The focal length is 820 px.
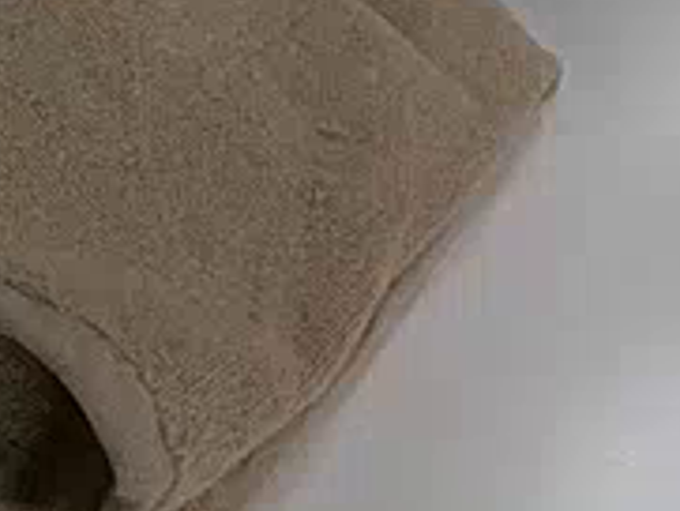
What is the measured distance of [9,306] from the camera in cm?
16.3

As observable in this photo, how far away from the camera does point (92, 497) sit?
0.19m

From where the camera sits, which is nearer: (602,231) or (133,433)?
(133,433)

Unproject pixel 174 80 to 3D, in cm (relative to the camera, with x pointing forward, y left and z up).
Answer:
(25.8, 5.3, 5.6)

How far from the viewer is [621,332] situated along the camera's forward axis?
314mm

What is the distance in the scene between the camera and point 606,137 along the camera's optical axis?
360 millimetres

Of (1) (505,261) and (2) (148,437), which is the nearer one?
(2) (148,437)

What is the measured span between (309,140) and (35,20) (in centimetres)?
9.3

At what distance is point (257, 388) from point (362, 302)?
0.05 m

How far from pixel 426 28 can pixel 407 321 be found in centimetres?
11.6

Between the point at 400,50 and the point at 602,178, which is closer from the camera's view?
the point at 400,50

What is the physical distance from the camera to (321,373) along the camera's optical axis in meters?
0.23

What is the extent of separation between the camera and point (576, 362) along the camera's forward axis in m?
0.30

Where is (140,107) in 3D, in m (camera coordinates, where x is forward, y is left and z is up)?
(0.248, 0.062, 0.046)

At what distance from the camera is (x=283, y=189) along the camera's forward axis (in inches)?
10.08

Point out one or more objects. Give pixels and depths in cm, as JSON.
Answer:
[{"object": "towel", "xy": [204, 133], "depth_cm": 25.4}]

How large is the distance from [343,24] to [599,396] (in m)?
0.16

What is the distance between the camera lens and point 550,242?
12.47 inches
